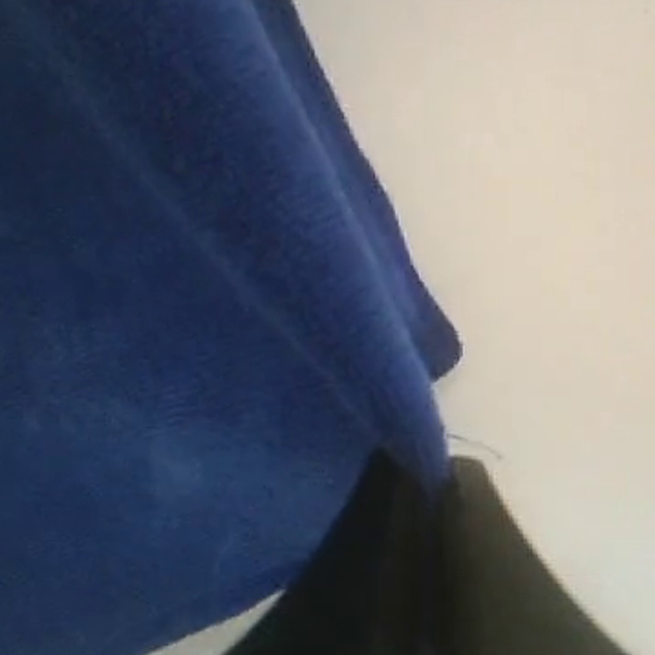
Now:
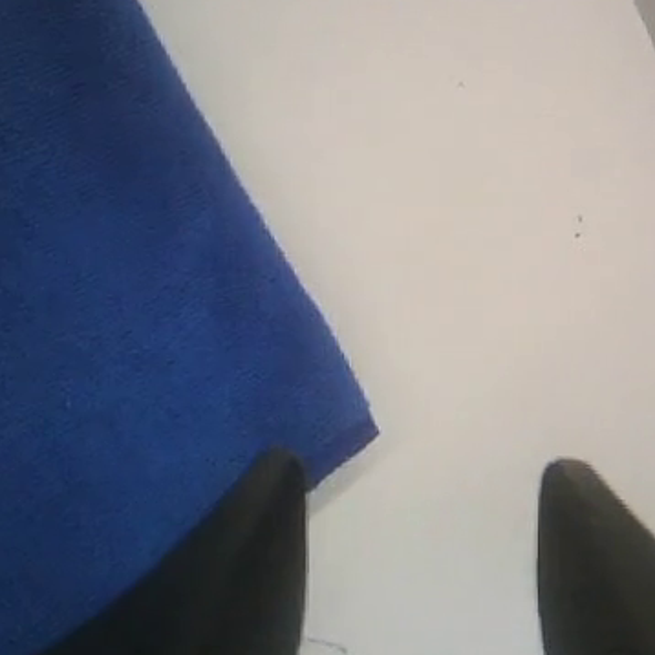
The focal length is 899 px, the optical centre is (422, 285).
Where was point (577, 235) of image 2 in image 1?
out of view
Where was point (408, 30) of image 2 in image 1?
out of view
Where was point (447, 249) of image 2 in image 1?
[622, 157]
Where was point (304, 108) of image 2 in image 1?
[515, 31]
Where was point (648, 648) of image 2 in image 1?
on the gripper
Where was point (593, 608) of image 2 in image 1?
on the gripper
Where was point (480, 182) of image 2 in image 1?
out of view
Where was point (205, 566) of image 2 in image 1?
on the gripper
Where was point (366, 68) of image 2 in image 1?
out of view
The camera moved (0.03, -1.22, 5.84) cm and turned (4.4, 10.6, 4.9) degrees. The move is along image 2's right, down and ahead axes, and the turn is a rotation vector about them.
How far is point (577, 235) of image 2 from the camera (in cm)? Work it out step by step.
Match in image 1: out of view, so can't triangulate
Depth by eye ≈ 30.1 cm
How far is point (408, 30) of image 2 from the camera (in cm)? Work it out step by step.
Match in image 1: out of view, so can't triangulate
Depth by eye ≈ 26.6 cm
